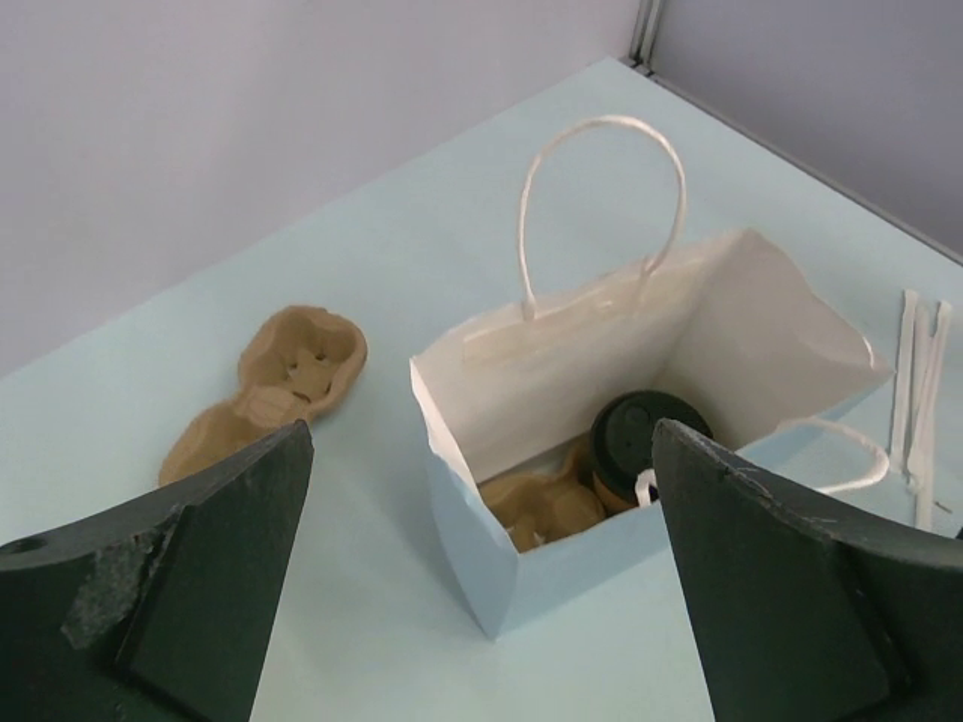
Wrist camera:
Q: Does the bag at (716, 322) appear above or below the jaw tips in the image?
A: In the image, the bag at (716, 322) is above the jaw tips.
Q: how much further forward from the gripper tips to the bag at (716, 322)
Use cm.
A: Approx. 18.5 centimeters.
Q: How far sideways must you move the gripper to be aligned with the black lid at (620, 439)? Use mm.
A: Maybe 97 millimeters right.
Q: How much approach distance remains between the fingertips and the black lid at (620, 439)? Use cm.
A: Looks like 14.2 centimeters.
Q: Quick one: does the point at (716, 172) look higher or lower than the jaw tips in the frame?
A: In the frame, the point at (716, 172) appears higher than the jaw tips.
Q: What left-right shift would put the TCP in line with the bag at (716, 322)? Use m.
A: Roughly 0.154 meters right for the bag at (716, 322).
